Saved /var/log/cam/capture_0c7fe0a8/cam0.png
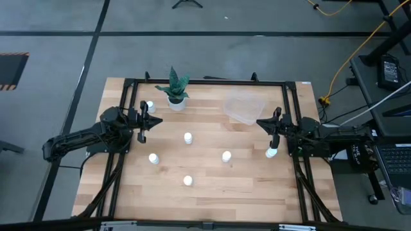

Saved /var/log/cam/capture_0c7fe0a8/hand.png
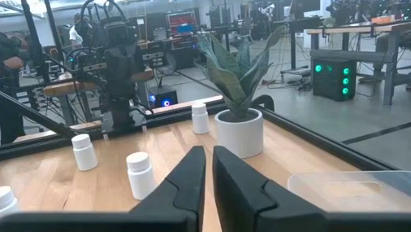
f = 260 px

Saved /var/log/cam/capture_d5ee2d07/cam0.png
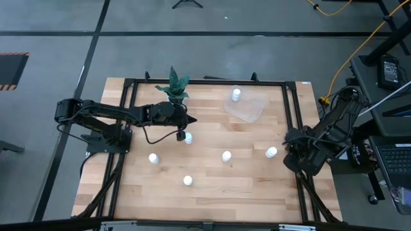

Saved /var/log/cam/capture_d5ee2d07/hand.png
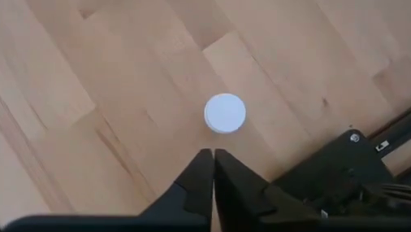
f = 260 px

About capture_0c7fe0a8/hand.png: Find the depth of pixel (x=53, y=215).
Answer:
3 cm.
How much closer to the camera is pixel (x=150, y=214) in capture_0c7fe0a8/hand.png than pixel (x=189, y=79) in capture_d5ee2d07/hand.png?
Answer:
27 cm.
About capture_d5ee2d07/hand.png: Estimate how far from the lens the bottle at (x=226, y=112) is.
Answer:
24 cm.
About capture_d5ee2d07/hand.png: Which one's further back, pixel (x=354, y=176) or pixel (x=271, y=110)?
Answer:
Pixel (x=271, y=110).
